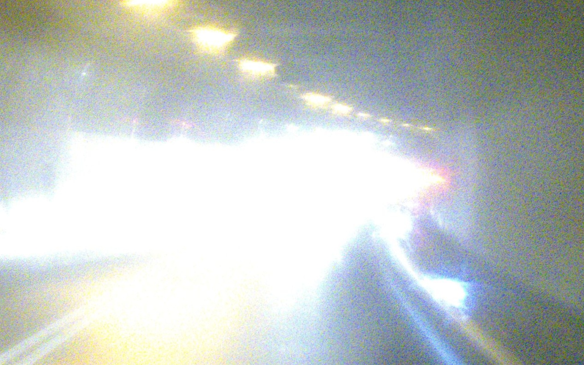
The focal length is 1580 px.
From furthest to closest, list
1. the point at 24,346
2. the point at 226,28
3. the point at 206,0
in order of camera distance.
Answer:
the point at 226,28, the point at 206,0, the point at 24,346

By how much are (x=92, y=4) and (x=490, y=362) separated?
74.5 feet

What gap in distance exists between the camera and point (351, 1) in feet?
107

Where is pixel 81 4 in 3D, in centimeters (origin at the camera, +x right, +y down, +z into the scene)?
(-434, -365, 3259)

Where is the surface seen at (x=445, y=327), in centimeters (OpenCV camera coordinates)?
(152, 143, 1561)

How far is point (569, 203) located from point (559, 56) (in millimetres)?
1828

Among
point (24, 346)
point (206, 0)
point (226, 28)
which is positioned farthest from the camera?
point (226, 28)

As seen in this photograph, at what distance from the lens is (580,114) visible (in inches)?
685

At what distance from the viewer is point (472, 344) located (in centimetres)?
1411

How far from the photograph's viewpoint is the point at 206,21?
35140 millimetres

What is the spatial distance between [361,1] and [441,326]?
58.1 ft

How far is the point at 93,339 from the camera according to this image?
13443 millimetres

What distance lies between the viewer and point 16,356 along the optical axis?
12.5m

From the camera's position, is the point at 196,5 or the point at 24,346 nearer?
the point at 24,346

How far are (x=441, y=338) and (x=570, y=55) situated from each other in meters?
4.56

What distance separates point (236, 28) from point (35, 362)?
26526 millimetres

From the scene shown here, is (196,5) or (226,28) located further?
(226,28)

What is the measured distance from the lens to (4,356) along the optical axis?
12515 millimetres

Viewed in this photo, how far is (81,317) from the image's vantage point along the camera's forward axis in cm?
1634

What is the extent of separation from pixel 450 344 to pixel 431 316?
104 inches

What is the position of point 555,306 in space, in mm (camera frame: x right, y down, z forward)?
(2653, 1241, 15939)

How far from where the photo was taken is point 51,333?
47.1 ft
